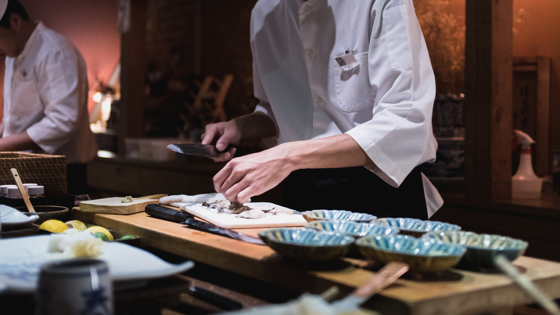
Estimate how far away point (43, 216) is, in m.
1.440
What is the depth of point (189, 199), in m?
1.590
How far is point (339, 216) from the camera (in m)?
1.238
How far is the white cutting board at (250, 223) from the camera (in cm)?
131.1
